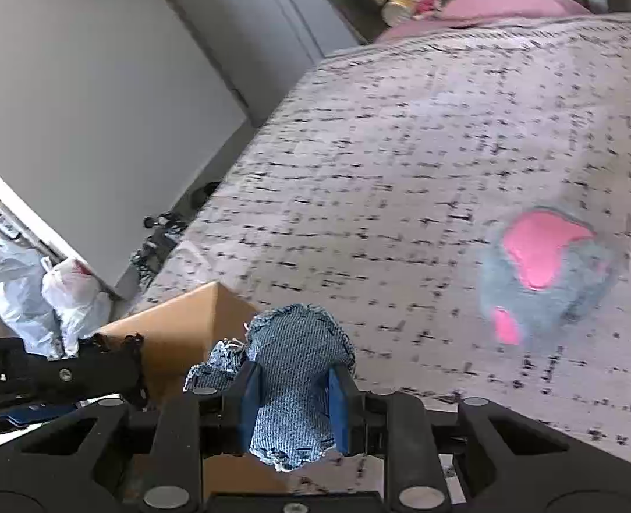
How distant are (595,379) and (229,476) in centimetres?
22.7

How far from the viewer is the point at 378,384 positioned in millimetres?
303

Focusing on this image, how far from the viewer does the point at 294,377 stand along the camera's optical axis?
5.11 inches

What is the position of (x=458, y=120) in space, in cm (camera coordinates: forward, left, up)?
(46.0, -16.3, 15.5)

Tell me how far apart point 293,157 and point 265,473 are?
41.0 cm

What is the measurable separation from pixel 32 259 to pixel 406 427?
1634 mm

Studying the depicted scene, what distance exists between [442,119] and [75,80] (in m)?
1.278

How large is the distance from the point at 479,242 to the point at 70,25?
1.474 meters

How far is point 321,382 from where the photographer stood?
0.130 m

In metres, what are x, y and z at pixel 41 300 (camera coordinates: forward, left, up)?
(1.340, 0.988, -0.155)

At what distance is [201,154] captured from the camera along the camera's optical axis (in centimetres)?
166.3

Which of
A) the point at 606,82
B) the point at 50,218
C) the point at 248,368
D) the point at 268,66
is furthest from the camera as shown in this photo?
the point at 268,66

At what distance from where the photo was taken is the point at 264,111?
1.762 metres

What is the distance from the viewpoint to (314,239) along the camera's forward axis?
44.3 centimetres

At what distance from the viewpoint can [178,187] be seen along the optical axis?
5.236 feet

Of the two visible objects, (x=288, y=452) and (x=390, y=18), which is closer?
(x=288, y=452)

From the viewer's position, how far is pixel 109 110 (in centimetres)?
133.1

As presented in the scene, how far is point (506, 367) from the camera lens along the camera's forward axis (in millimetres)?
259

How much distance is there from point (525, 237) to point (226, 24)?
1556 millimetres

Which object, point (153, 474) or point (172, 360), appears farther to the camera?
point (172, 360)

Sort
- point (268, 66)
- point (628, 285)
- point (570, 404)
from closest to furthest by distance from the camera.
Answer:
1. point (570, 404)
2. point (628, 285)
3. point (268, 66)

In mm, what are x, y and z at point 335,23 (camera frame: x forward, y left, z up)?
(1253, -71, 749)
